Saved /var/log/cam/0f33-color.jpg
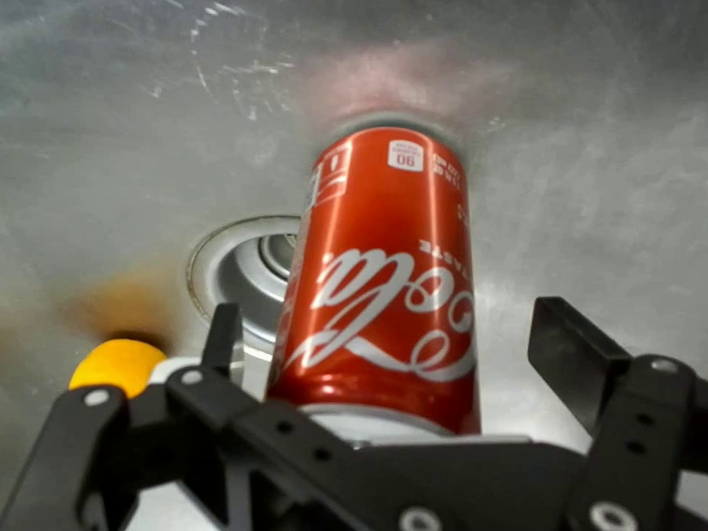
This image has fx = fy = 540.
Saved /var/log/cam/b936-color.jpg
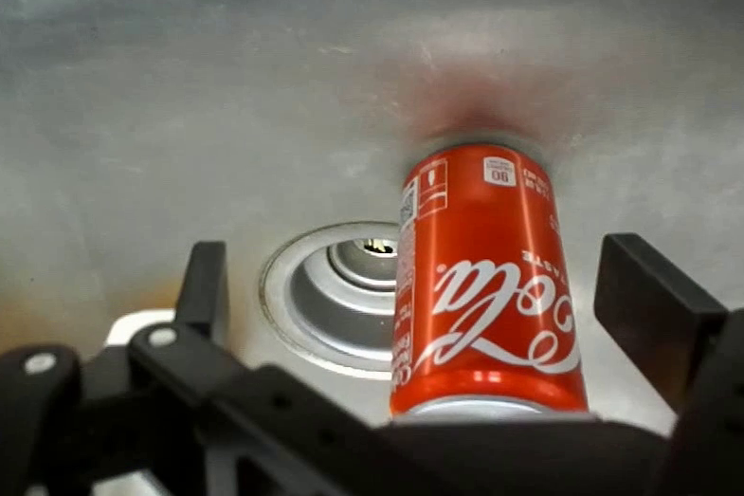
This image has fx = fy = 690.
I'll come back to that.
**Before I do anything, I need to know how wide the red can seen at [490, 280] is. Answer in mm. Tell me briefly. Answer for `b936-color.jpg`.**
Width-wise, the red can seen at [490, 280] comes in at 54 mm.

